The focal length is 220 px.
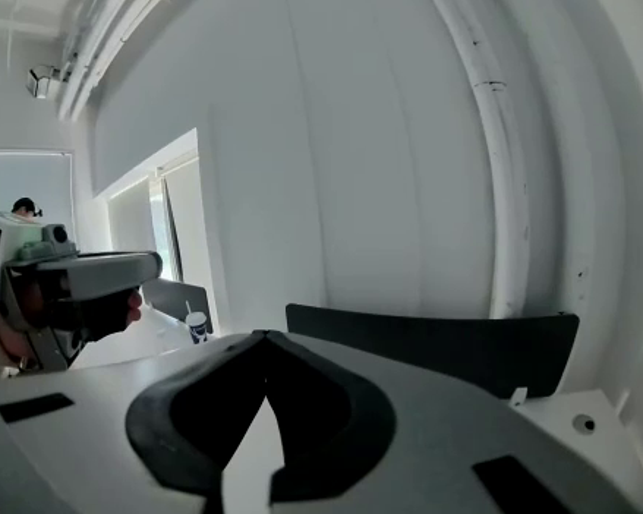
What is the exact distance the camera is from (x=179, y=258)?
1381 mm

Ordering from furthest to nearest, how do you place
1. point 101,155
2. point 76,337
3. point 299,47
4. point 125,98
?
1. point 101,155
2. point 125,98
3. point 299,47
4. point 76,337

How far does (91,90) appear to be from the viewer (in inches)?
39.08

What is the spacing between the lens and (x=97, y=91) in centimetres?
136.3

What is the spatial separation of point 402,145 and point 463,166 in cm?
18.0

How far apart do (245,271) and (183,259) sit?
31.26 inches

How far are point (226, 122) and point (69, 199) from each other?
2429 millimetres

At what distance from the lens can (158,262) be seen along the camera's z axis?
160mm

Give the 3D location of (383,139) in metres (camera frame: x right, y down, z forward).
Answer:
(0.196, -0.339, 0.613)

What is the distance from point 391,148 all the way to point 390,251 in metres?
0.301

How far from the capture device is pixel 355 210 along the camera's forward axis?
0.689 metres

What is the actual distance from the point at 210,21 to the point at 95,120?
7.410 feet

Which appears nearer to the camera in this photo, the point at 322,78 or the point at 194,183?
the point at 322,78

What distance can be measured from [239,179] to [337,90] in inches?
19.74

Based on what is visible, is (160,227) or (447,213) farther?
(160,227)

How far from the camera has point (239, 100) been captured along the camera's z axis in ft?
2.409

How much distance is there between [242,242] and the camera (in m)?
0.866

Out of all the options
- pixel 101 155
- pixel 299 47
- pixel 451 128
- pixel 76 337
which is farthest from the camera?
pixel 101 155

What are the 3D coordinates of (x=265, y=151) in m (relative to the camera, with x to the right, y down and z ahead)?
(-0.197, -0.395, 0.748)

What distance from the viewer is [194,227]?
1.243 meters

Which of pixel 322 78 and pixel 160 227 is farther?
pixel 160 227

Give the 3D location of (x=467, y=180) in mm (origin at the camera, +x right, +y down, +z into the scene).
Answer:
(410, -191, 561)

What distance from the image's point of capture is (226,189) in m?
0.844
